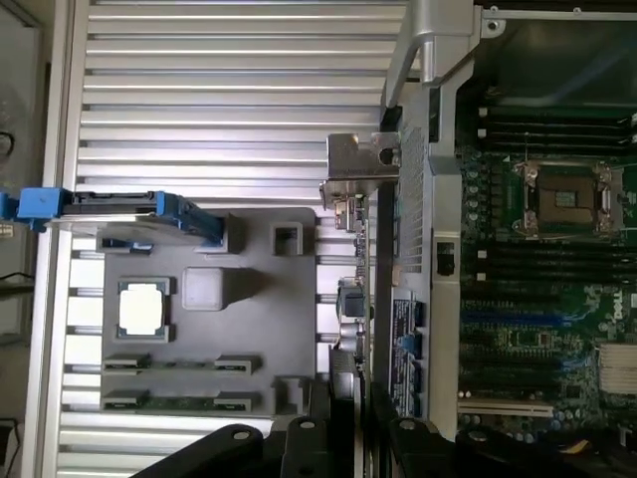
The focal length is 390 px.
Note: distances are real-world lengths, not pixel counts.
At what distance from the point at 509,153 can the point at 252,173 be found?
0.26 m

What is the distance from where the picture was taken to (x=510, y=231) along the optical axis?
37.3 cm

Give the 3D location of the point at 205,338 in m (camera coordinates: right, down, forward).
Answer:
(-0.112, 0.094, 0.390)

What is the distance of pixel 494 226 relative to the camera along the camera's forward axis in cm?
37.4

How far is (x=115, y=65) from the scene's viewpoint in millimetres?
425

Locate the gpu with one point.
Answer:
(369, 289)

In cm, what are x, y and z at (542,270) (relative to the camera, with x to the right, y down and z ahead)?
(21.5, 2.5, 37.0)

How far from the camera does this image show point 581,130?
1.239 ft

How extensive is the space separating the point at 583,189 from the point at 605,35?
6.10 inches

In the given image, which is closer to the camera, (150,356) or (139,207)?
(139,207)

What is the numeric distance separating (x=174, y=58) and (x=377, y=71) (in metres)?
0.22

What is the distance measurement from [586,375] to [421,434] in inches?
14.20

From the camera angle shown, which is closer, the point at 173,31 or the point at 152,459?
the point at 152,459

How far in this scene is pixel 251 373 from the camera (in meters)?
0.37

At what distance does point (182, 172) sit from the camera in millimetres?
412

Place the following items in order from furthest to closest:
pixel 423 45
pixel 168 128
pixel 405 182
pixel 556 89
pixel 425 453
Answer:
pixel 168 128
pixel 556 89
pixel 405 182
pixel 423 45
pixel 425 453

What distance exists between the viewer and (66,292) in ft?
1.34

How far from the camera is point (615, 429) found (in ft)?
1.18
